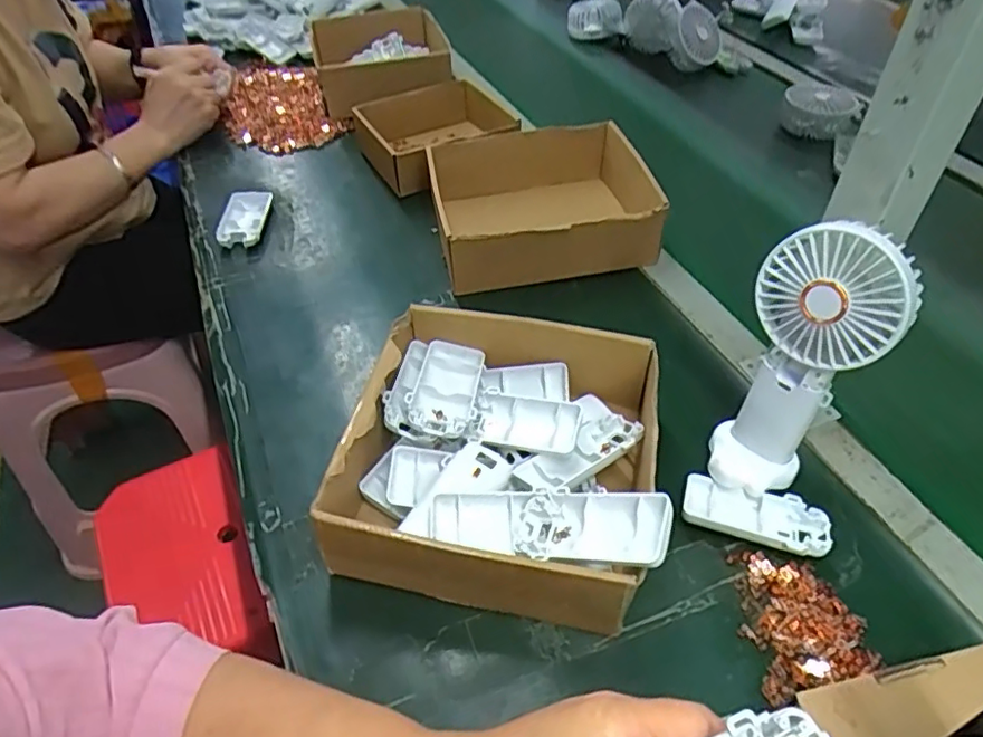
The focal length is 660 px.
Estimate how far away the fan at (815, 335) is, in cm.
43.4
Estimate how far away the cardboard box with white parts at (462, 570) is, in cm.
46.5
